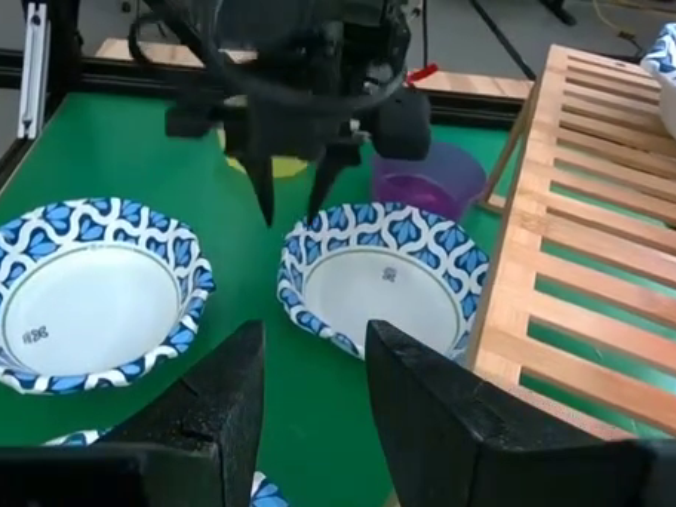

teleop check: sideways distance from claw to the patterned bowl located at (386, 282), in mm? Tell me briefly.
Approximately 81 millimetres right.
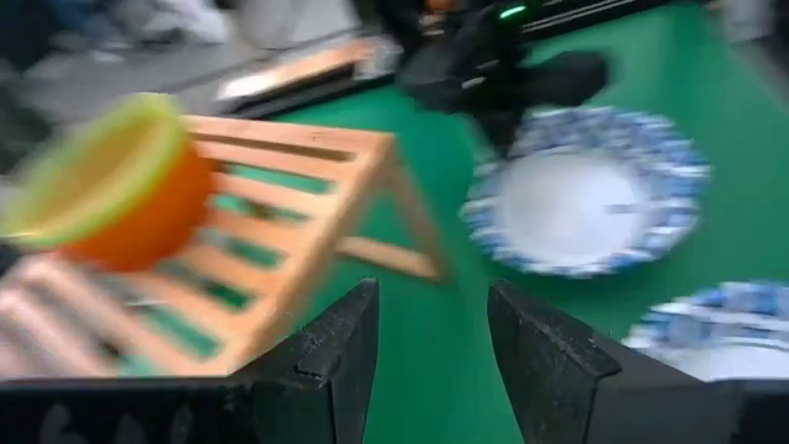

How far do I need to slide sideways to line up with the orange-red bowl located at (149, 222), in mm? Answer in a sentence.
It comes to 156 millimetres left.
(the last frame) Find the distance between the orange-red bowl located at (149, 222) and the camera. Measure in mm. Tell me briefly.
Somewhere near 232 millimetres.
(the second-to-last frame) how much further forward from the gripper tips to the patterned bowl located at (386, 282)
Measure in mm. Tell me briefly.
Looks like 303 millimetres.
